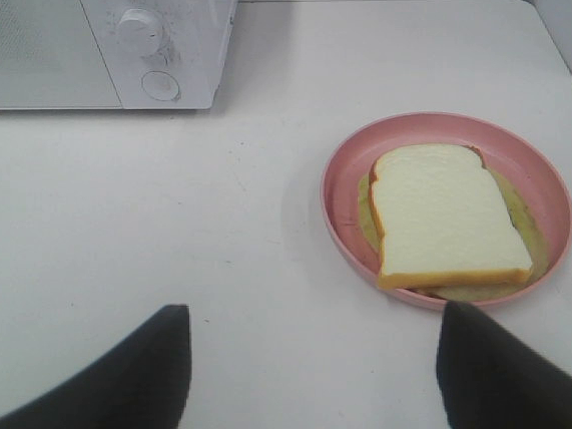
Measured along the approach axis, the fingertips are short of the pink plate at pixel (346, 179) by 33 cm.
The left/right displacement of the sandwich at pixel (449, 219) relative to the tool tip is 11 cm right.
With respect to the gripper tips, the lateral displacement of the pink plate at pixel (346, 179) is 4 cm right.
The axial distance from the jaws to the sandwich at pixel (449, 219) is 25 cm.
